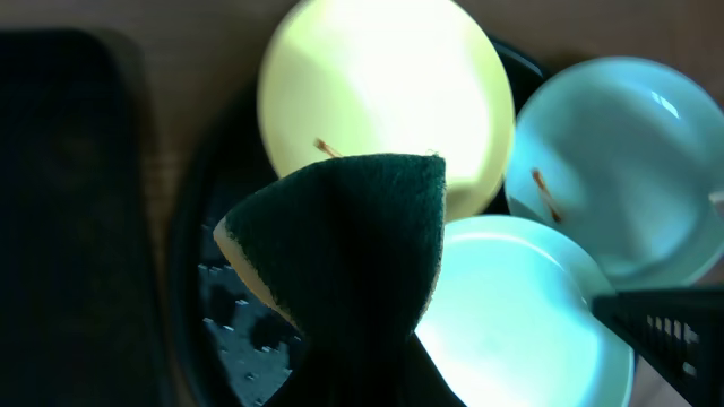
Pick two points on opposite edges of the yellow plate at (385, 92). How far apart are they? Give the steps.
True size ≈ 18.6 cm
Opposite edges: (262, 61), (513, 127)
Size in pixels = √((513 − 262)² + (127 − 61)²) = 260 px
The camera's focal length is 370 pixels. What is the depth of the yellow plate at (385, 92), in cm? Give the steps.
Depth = focal length × true size ÷ size in pixels = 370 × 18.6 ÷ 260 = 26.5 cm
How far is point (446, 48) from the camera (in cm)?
27.3
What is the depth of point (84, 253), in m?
0.224
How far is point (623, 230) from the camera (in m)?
0.313
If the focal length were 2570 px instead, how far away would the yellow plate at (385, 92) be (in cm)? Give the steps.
Depth = focal length × true size ÷ size in pixels = 2570 × 18.6 ÷ 260 = 183.9 cm
